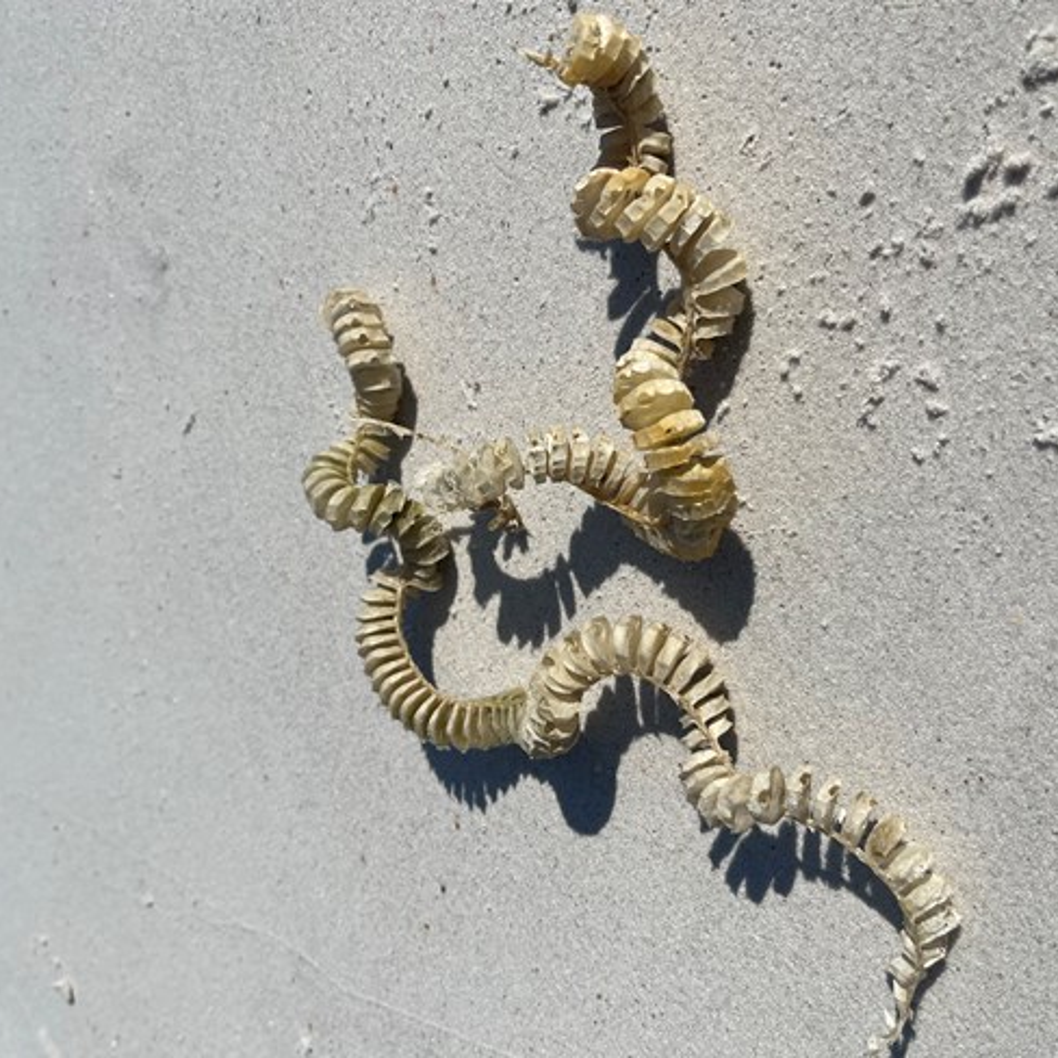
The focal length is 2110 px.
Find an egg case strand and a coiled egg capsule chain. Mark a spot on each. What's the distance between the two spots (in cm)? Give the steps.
Egg case strand: pixel (673, 339), depth ~ 76.5 cm
Coiled egg capsule chain: pixel (590, 662), depth ~ 78.8 cm
Gap across the image ~ 12.2 cm
Depth gap = 78.8 - 76.5 = 2.3 cm
Straight-line distance = sqrt(gap across the image**2 + depth gap**2) = sqrt(12.2**2 + 2.3**2) = 12.4 cm
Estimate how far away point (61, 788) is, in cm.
100.4
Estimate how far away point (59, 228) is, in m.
0.963
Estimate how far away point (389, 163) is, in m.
0.853
